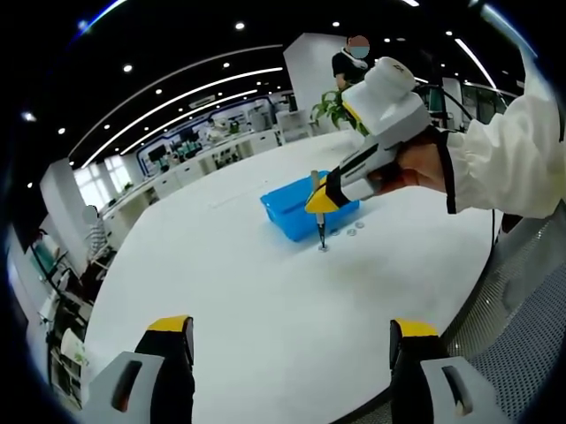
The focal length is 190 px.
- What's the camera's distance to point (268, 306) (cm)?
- The camera is separated from point (268, 306) by 22.1 centimeters.
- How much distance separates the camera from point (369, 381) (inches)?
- Looking through the camera, point (369, 381) is about 4.7 inches away.
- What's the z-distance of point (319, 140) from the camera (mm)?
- The distance between the lens and point (319, 140) is 1000 millimeters.
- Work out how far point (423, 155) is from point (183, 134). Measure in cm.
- Point (423, 155) and point (183, 134) sit about 591.1 centimeters from each other.
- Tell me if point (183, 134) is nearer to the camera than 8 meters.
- yes
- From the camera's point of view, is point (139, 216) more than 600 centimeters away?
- no
